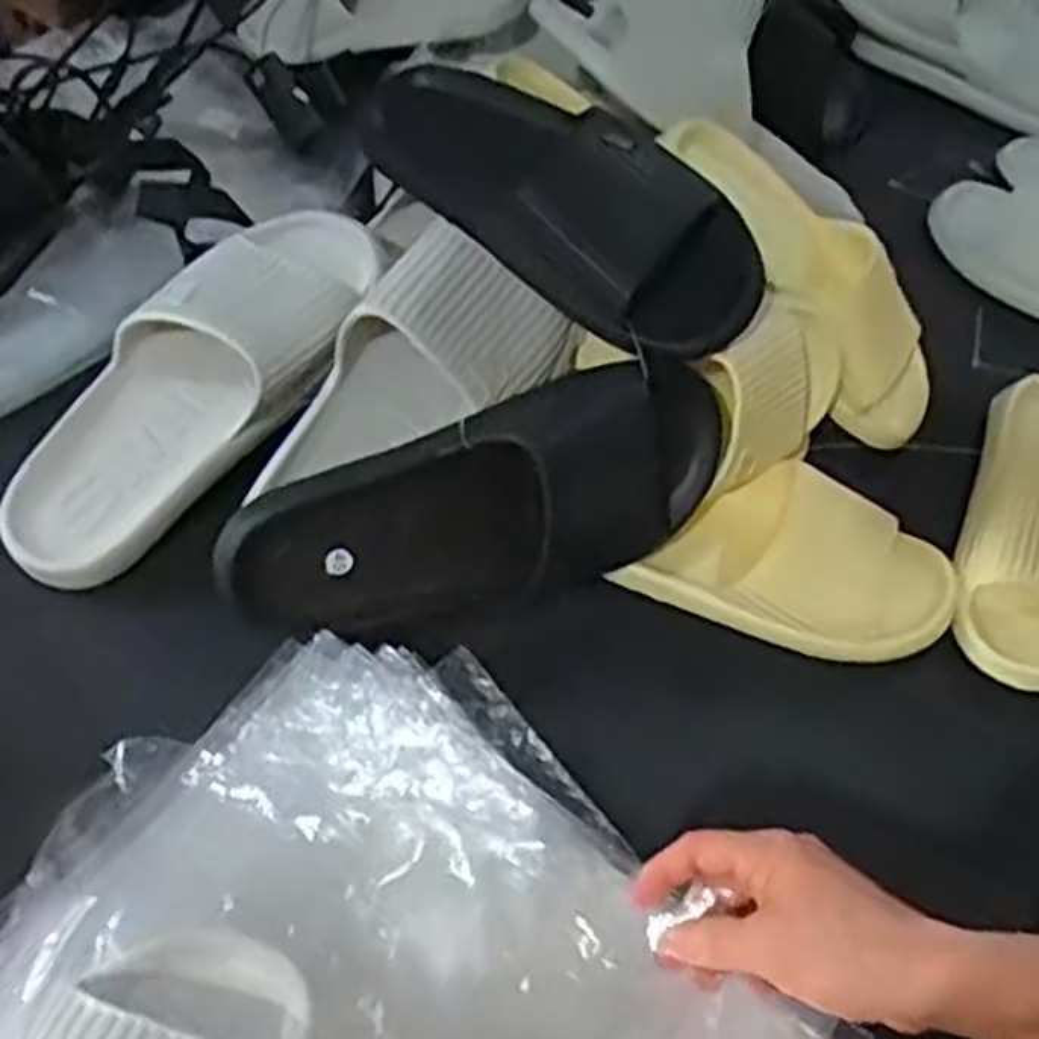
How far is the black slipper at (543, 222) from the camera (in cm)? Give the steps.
Edge pixels: (400, 70), (741, 332)
Real span parallel to the image plane ~ 25.2 cm
Apparent span = sqrt((741 - 400)**2 + (332 - 70)**2) = 430 px
Focal length ~ 1100 px
Depth = focal length * real span / apparent span = 1100 * 25.2 / 430 = 64.5 cm
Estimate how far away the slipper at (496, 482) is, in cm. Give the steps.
Edge pixels: (233, 602), (720, 412)
Real span parallel to the image plane ~ 28.5 cm
Apparent span = sqrt((720 - 233)**2 + (602 - 412)**2) = 523 px
Depth = focal length * real span / apparent span = 1100 * 28.5 / 523 = 59.9 cm
